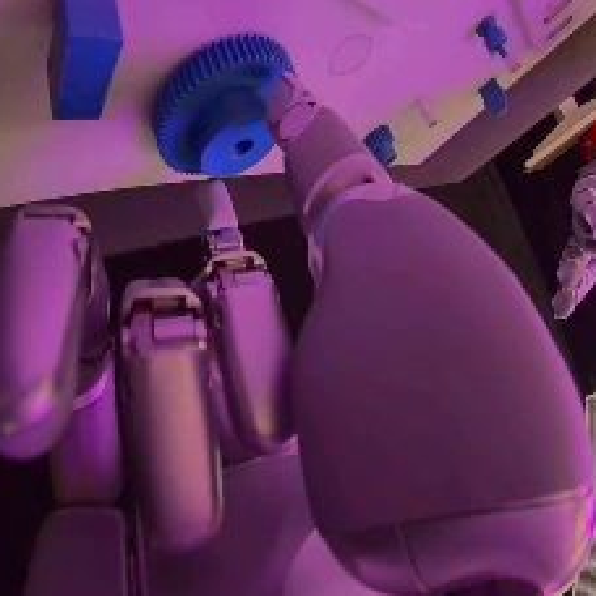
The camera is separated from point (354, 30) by 5 in.
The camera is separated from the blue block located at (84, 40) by 2 in.
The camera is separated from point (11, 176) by 4 in.
